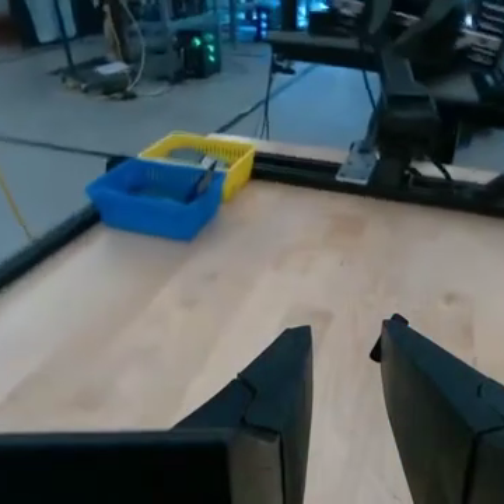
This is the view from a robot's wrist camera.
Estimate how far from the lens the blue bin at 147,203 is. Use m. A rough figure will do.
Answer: Seen from the camera, the blue bin at 147,203 lies at a depth of 0.55 metres.
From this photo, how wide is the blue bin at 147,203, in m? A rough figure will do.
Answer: From the image, the width of the blue bin at 147,203 is estimated at 0.16 metres.
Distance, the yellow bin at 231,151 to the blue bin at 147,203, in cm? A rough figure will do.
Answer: The distance of the yellow bin at 231,151 from the blue bin at 147,203 is about 22 centimetres.
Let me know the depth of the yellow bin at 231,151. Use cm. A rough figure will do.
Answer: In this image, the depth of the yellow bin at 231,151 is roughly 73 centimetres.
